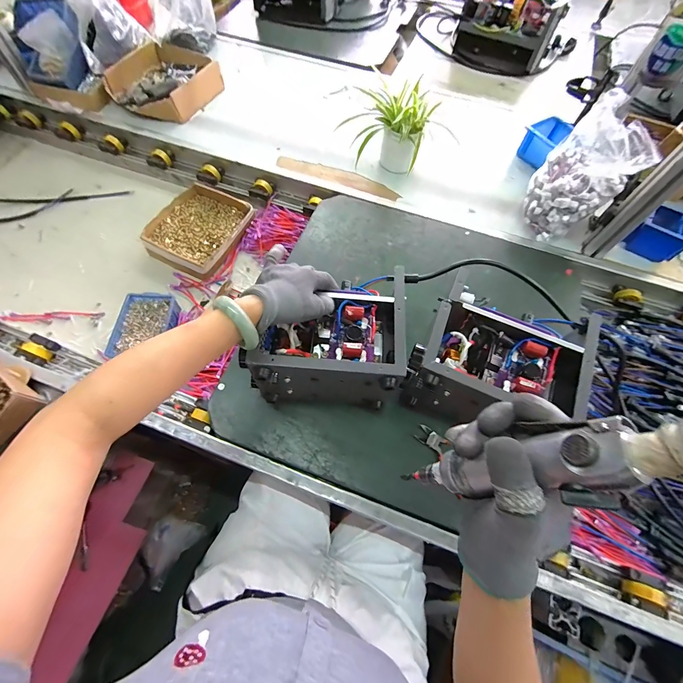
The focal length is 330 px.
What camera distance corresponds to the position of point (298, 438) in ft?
1.737

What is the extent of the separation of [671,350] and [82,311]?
1237 mm

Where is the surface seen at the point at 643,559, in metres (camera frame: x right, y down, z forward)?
(0.480, 0.346, 0.520)

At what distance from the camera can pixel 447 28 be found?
113.4 cm

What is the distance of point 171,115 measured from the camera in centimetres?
84.7

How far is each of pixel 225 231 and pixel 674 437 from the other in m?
0.818

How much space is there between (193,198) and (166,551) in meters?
1.080

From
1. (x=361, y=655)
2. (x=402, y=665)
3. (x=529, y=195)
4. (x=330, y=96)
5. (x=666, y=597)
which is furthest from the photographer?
(x=330, y=96)

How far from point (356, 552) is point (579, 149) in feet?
2.941

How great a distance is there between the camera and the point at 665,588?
1.591ft

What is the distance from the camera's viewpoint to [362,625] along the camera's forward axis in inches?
16.94

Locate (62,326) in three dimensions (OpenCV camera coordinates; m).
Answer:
(-0.597, -0.033, 0.701)

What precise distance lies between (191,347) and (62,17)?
3.864ft

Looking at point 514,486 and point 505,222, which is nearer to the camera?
point 514,486

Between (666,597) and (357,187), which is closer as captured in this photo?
(666,597)

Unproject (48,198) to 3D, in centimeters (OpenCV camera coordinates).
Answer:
(-76.8, -37.5, 85.8)

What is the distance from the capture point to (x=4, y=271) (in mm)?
748

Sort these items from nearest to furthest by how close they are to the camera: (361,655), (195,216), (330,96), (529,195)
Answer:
(361,655) → (529,195) → (195,216) → (330,96)

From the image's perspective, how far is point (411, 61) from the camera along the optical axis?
1066 mm

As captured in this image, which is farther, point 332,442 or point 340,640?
point 332,442

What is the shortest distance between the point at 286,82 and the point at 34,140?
2.404 feet

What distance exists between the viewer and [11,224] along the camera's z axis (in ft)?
2.699

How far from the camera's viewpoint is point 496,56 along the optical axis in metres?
1.061
